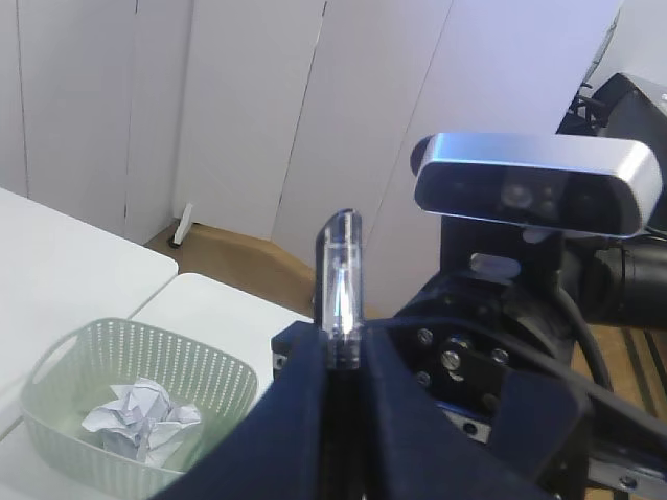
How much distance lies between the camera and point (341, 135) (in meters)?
1.826

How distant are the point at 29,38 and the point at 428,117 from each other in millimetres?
1109

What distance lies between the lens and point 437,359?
0.629 feet

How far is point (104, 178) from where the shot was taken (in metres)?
1.618

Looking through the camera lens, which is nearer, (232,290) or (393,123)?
(232,290)

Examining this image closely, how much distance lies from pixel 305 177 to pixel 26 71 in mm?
1003

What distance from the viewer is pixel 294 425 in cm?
7.9

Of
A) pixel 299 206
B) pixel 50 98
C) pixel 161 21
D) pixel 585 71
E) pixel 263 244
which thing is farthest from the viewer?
pixel 263 244

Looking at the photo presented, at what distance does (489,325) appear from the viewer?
0.192m

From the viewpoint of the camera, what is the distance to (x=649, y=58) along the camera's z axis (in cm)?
411.4

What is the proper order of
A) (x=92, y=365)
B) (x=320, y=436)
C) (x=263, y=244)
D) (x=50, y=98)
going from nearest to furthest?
(x=320, y=436) → (x=92, y=365) → (x=50, y=98) → (x=263, y=244)

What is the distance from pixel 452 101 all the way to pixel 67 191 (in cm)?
117.4

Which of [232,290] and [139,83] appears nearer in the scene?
[232,290]

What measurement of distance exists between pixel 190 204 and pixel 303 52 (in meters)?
0.806

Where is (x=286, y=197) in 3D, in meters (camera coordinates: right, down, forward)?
(-0.186, -0.212, 2.051)

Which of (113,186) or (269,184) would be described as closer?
(113,186)

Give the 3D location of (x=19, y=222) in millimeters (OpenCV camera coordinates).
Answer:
(-506, -45, 836)

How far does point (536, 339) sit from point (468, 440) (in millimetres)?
125

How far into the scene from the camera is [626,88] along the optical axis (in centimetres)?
431.1

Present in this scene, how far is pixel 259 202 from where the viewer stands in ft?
6.916

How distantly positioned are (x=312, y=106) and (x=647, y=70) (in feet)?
11.955

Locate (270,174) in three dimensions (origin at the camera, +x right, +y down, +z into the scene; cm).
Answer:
(-25.0, -30.0, 202.6)

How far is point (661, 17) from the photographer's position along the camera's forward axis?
394.0cm
